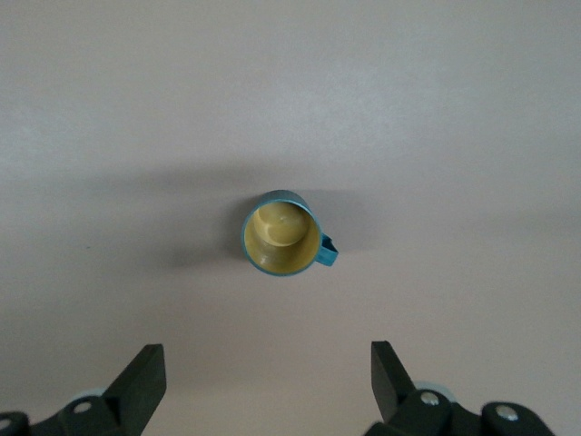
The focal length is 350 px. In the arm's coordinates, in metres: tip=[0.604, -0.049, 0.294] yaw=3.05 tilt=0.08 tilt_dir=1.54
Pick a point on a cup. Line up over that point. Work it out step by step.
Cup: pixel (285, 241)
Going straight down, the gripper lands at: (280, 220)
Gap right in the picture ≈ 0.005 m
Gap up in the picture ≈ -0.028 m
Picture right, in the arm's axes = (cos(yaw), sin(yaw)) = (cos(3.05), sin(3.05)) = (-0.996, 0.091)
Picture up, in the arm's axes = (-sin(yaw), cos(yaw)) = (-0.091, -0.996)
Move = gap right × picture right + gap up × picture up = 0.005 × (-0.996, 0.091) + (-0.028) × (-0.091, -0.996) = (-0.002, 0.028) m
New position = tip + move = (0.604, -0.049) + (-0.002, 0.028) = (0.602, -0.021) m
Length of the move = √((-0.002)² + 0.028²) = 0.028 m
Lined up before the move (within 0.02 m)? 0.028 ≥ 0.02, so no
